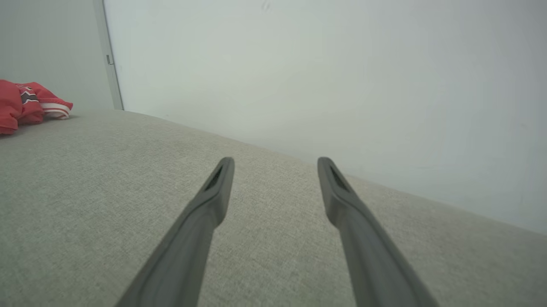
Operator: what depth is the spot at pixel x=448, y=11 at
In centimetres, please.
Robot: 31.1 cm
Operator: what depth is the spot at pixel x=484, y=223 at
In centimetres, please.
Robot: 21.4 cm
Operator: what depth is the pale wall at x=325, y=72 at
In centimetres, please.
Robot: 43.2 cm
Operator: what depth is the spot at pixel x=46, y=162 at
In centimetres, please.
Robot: 23.3 cm
